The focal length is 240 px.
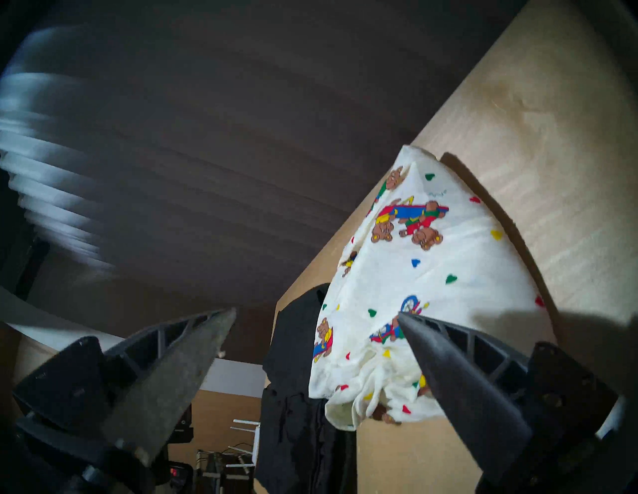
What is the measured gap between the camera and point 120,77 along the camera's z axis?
70.6 centimetres

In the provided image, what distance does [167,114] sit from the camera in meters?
0.840

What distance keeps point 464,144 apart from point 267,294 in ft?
6.512

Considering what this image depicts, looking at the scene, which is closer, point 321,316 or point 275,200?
point 321,316

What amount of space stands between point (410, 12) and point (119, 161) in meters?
1.307

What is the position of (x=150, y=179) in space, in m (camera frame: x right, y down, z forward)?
(-0.810, -0.324, 1.109)

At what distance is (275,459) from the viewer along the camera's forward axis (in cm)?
43.8

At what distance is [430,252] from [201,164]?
1.082m

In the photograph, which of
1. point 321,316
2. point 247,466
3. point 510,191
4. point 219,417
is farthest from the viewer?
point 219,417

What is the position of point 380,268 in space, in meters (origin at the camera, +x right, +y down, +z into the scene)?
(0.064, 0.022, 0.234)

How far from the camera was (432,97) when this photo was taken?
2.389 feet

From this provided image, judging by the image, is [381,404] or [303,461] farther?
[303,461]

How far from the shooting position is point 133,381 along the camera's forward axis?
0.055m

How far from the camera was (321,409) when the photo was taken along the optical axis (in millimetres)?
331

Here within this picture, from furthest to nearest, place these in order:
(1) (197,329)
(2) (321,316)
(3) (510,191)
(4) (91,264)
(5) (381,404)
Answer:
(4) (91,264)
(2) (321,316)
(5) (381,404)
(3) (510,191)
(1) (197,329)

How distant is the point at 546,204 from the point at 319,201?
1.036m

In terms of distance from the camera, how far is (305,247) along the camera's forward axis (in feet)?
4.791

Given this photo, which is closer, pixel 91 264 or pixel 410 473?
pixel 410 473

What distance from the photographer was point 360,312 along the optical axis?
0.818 feet

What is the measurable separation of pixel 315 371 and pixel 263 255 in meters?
1.345

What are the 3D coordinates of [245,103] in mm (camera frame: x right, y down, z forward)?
(-244, -497, 803)

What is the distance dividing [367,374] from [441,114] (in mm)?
309

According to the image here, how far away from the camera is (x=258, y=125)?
86.6cm
